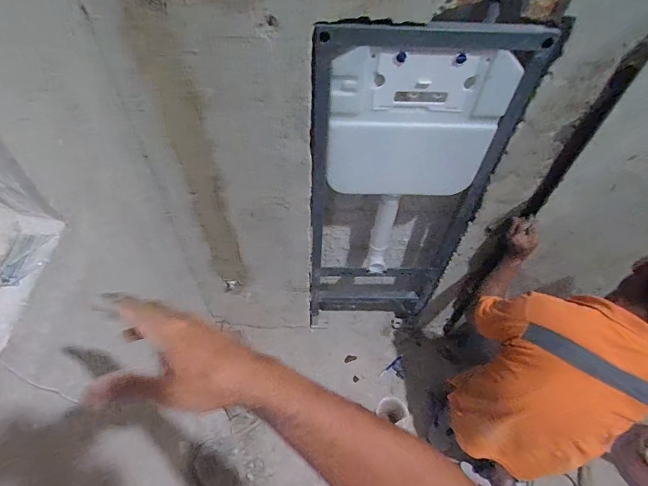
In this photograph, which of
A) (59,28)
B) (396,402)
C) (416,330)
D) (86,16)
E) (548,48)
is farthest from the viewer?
(416,330)

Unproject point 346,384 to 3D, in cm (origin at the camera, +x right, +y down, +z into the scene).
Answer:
(9.0, 55.5, 145.9)

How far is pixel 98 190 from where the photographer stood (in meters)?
0.689

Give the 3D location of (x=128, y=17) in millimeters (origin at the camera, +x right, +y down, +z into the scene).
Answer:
(-332, -384, 632)

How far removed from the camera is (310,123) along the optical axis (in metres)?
0.813

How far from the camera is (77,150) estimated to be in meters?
0.628

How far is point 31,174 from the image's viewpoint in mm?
535

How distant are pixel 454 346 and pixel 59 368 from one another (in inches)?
53.54

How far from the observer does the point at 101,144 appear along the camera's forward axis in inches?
27.17

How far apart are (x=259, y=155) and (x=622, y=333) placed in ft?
2.989

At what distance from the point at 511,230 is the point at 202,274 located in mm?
984

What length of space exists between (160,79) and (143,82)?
34mm

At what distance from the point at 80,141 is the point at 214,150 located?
27.9cm

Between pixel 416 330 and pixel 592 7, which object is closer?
pixel 592 7

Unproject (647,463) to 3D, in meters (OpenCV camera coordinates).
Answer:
(1.081, 0.738, 1.240)

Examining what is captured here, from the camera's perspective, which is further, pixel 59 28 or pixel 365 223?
pixel 365 223

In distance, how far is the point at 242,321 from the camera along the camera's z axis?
1381 millimetres

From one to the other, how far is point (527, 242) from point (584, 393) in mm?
408

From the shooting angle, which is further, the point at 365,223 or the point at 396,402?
the point at 365,223

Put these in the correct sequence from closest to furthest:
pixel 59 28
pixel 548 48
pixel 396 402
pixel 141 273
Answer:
pixel 59 28 → pixel 548 48 → pixel 141 273 → pixel 396 402

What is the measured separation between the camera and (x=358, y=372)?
1.507 metres

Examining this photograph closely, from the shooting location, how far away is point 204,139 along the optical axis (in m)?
0.865

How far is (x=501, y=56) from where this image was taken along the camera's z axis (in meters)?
0.718
